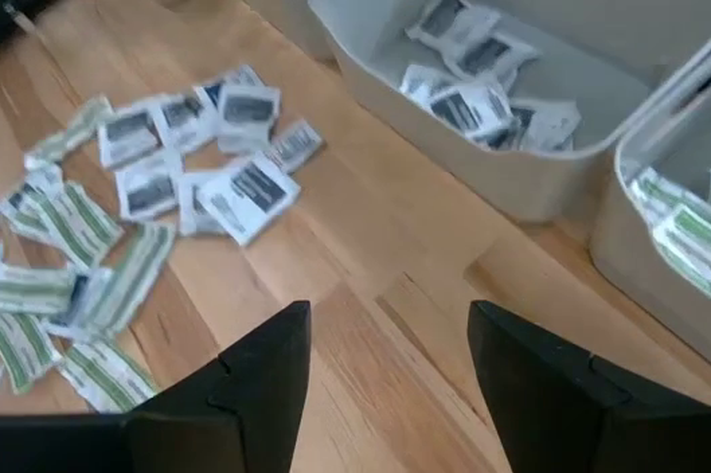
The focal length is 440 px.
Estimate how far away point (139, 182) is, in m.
0.328
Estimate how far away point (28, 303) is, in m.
0.305
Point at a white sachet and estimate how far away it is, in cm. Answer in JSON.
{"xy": [253, 192], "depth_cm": 29.7}
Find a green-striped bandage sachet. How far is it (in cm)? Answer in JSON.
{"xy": [31, 290], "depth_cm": 30.9}
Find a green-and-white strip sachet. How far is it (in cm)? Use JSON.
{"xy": [22, 343], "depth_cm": 29.3}
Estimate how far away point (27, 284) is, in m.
0.312
